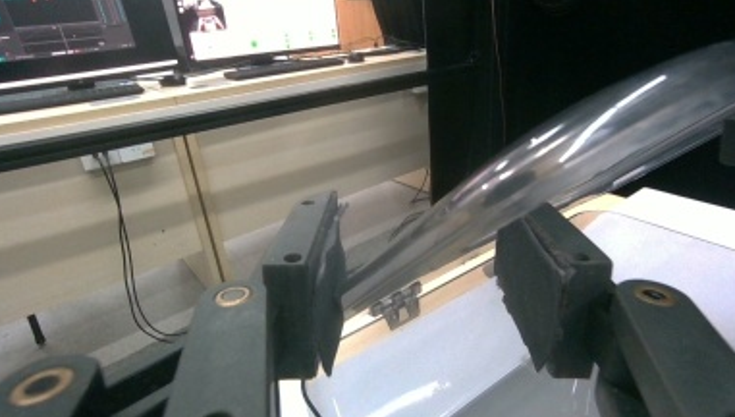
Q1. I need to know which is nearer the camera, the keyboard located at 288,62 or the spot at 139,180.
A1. The spot at 139,180.

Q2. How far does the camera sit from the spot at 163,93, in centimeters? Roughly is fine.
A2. Roughly 123cm.

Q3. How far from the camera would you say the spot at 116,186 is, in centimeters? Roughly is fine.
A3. Roughly 115cm.

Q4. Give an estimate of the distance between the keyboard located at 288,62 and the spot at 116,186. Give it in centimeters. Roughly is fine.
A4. Roughly 78cm.

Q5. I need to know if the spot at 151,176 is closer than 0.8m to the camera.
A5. No.

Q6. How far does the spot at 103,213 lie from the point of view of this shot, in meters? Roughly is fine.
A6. Roughly 1.15m.

